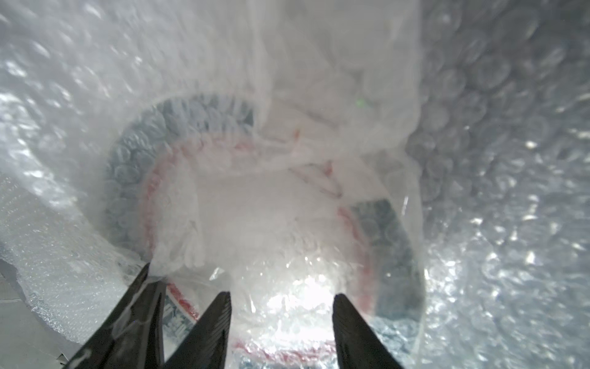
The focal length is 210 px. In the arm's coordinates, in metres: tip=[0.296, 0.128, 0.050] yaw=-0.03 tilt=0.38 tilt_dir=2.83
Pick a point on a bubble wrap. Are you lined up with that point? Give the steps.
Bubble wrap: at (498, 145)
Going straight down, the gripper lands at: (307, 256)
Gap right in the picture: about 0.072 m
Gap up in the picture: about 0.067 m
Picture right, in the arm's axes = (cos(yaw), sin(yaw)) = (cos(-0.03), sin(-0.03)) = (1.000, -0.030)
Picture up, in the arm's axes = (-sin(yaw), cos(yaw)) = (0.030, 1.000)
Move = gap right * picture right + gap up * picture up = 0.072 * (1.000, -0.030) + 0.067 * (0.030, 1.000) = (0.074, 0.065) m
Goal = tip + move = (0.296, 0.128) + (0.074, 0.065) = (0.370, 0.193) m
Length of the move = sqrt(0.074^2 + 0.065^2) = 0.098 m
Lined up (within 0.02 m)? 0.098 >= 0.02, so no
